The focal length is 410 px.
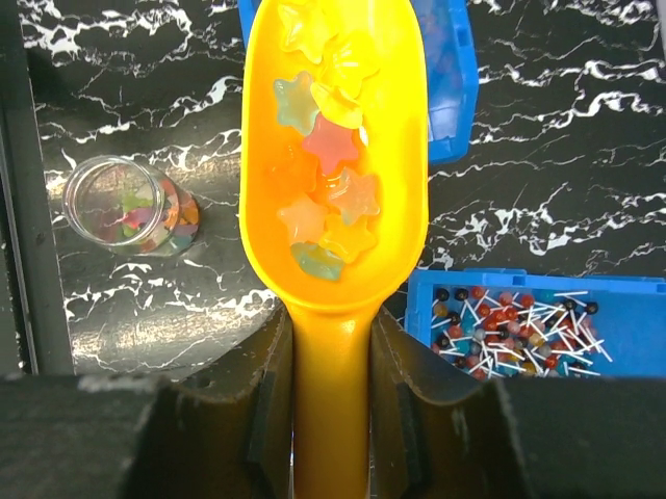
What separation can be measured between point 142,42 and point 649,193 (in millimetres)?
588

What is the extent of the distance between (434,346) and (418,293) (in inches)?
3.12

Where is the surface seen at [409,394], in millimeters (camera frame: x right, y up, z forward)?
(12, -23, 68)

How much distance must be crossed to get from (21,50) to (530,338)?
0.59 meters

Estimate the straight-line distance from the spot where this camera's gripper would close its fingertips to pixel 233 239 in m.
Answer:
0.28

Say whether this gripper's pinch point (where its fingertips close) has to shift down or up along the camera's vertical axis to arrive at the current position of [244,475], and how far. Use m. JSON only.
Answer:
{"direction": "down", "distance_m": 0.017}

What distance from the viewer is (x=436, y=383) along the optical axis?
75 mm

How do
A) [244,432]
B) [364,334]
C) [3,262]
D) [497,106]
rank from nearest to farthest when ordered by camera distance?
[244,432]
[364,334]
[3,262]
[497,106]

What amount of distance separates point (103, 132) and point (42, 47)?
0.327 feet

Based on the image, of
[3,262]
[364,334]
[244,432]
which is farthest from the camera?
[3,262]

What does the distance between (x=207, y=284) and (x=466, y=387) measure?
1.210ft

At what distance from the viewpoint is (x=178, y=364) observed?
40.1 centimetres

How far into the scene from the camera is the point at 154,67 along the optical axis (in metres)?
0.41

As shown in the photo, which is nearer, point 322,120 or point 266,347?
point 266,347

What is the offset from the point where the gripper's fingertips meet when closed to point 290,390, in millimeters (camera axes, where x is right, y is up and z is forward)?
(-12, -21, -30)

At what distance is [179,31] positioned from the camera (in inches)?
16.14

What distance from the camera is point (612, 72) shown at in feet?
1.55

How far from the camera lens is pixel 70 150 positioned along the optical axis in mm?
393

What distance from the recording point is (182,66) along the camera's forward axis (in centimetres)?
40.9

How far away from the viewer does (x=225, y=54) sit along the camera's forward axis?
1.363ft

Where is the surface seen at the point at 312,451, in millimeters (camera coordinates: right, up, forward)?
(-7, -57, 118)

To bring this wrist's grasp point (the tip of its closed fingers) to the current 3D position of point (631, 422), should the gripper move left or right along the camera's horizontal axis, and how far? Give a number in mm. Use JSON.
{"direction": "right", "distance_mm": 25}

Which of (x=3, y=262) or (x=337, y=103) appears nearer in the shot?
(x=337, y=103)

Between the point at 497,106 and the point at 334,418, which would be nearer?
the point at 334,418

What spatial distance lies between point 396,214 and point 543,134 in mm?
416

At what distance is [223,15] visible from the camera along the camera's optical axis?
0.42 m

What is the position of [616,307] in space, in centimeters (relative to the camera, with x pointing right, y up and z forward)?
(29.9, -5.7, 43.2)
